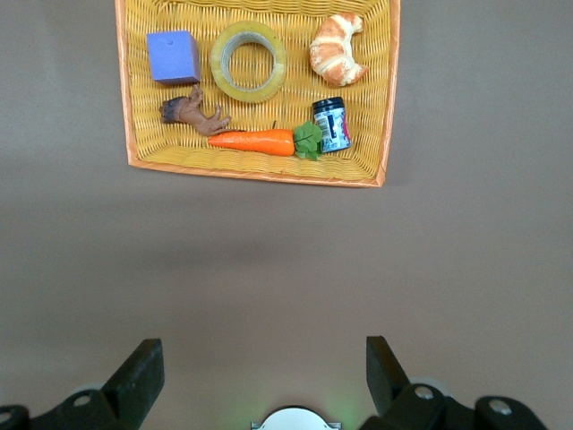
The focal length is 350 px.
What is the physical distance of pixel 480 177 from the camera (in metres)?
0.576

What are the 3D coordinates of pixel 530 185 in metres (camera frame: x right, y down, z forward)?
(0.406, -0.051, 0.576)

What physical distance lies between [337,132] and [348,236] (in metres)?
0.183

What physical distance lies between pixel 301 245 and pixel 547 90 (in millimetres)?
465

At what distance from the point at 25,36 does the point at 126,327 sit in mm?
523

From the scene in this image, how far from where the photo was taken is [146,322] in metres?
0.650

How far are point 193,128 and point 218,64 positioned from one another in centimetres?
11.3

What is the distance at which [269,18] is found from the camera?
0.535 meters

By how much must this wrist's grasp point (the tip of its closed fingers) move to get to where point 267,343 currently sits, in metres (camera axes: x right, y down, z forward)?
(-0.029, 0.180, 0.489)

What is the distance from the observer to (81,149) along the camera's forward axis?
0.589 m

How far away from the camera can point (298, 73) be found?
55.1 centimetres

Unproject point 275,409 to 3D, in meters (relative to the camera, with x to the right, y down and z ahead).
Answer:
(-0.026, 0.383, 0.682)

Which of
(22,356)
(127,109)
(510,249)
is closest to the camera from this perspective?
(127,109)

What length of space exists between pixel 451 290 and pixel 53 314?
744 mm

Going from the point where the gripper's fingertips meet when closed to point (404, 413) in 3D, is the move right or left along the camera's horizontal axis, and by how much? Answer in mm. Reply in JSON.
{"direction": "right", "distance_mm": 43}

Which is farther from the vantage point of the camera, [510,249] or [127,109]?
[510,249]

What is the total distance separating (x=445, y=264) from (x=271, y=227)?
12.36 inches

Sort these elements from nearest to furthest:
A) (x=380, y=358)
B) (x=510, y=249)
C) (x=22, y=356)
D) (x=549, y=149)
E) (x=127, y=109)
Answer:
1. (x=380, y=358)
2. (x=127, y=109)
3. (x=549, y=149)
4. (x=510, y=249)
5. (x=22, y=356)

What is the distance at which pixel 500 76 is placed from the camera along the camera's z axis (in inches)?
21.31

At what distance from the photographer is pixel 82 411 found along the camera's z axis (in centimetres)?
9.8

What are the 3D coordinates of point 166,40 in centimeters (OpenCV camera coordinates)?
(-17.2, -24.9, 48.8)

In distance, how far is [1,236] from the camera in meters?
0.626

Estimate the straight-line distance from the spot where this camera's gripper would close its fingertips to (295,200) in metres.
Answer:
0.440

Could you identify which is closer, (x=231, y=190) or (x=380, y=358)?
(x=380, y=358)

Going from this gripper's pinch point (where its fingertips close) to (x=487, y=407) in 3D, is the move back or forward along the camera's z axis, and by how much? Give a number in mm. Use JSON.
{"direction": "back", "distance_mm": 68}

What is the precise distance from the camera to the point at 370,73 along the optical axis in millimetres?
529

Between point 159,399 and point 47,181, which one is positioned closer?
point 47,181
